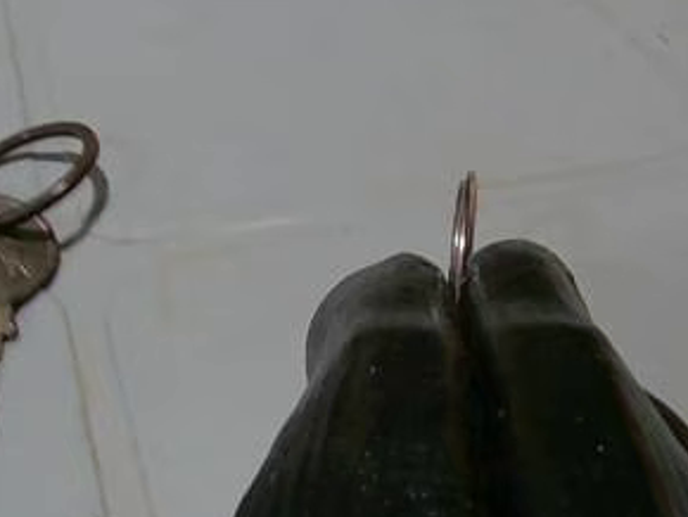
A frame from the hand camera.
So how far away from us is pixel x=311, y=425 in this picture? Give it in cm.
About 7.0 cm from the camera.
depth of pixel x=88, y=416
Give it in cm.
Maybe 12.5 cm.
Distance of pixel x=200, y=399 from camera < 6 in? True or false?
True
